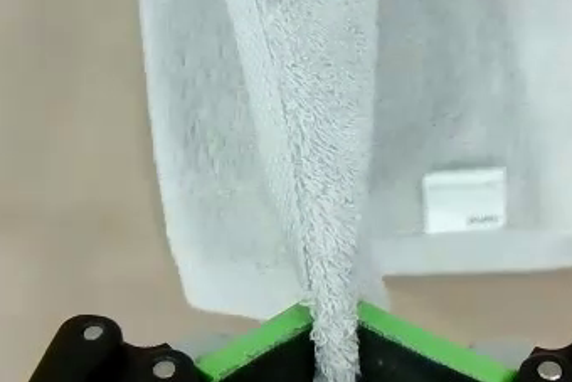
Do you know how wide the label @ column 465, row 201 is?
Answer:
3 centimeters
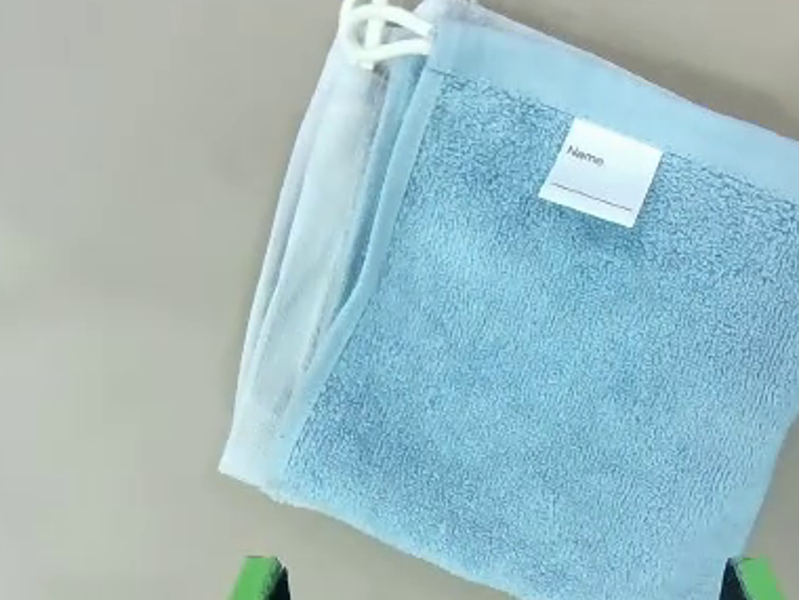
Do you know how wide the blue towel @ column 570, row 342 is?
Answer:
21 centimeters
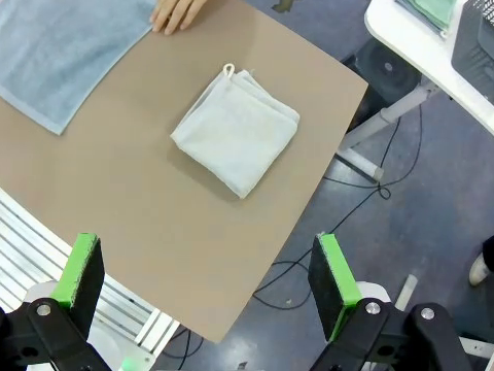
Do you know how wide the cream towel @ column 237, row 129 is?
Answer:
17 centimeters
